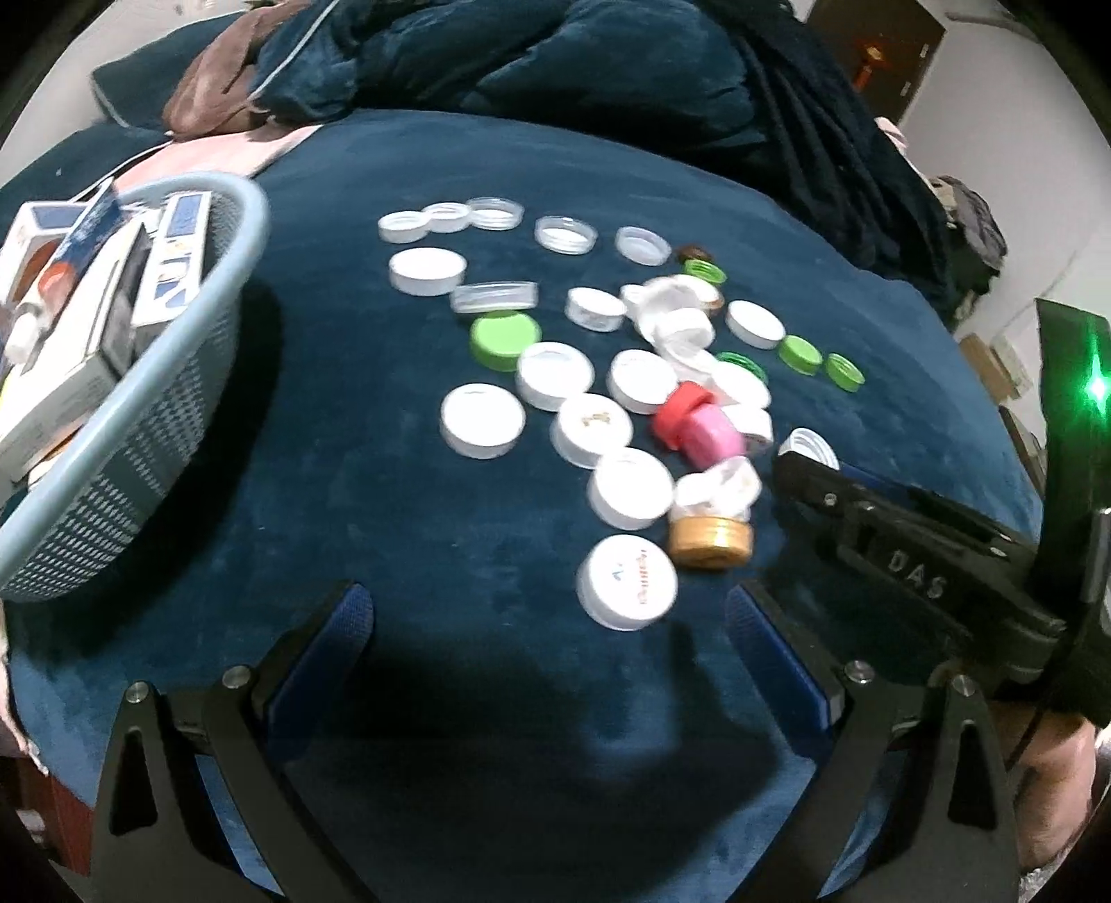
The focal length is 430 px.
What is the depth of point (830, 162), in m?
0.433
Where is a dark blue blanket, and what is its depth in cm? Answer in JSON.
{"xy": [507, 751], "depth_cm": 10.5}
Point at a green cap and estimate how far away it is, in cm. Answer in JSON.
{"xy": [499, 337], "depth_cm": 18.2}
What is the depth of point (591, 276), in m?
0.260
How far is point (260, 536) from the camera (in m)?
0.123
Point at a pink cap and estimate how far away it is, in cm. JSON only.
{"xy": [707, 437], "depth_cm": 16.4}
